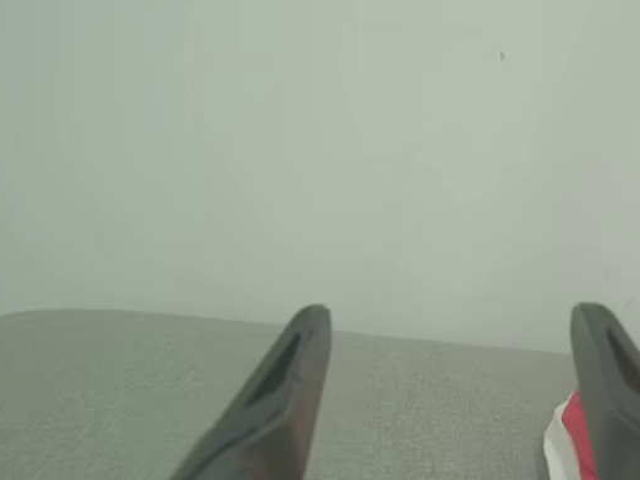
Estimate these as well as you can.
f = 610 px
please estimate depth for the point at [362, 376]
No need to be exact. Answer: approx. 0.43 m
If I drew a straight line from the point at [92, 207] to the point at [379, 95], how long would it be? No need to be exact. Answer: approx. 0.32 m
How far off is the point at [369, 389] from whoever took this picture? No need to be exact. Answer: approx. 0.41 m
